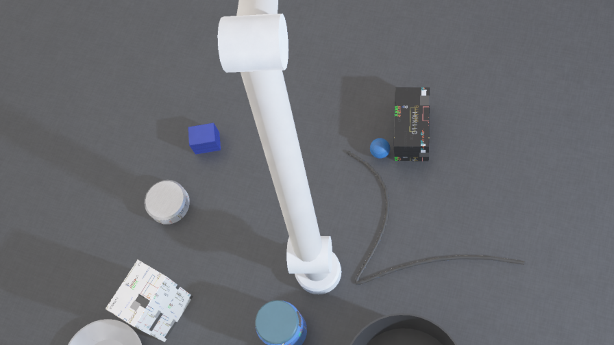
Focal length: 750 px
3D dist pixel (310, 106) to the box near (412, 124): 0.23 metres
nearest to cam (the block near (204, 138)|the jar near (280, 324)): The jar
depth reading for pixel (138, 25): 1.68 metres
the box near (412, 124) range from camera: 1.42 metres
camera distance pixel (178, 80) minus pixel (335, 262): 0.23 metres
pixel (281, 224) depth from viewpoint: 1.46 metres
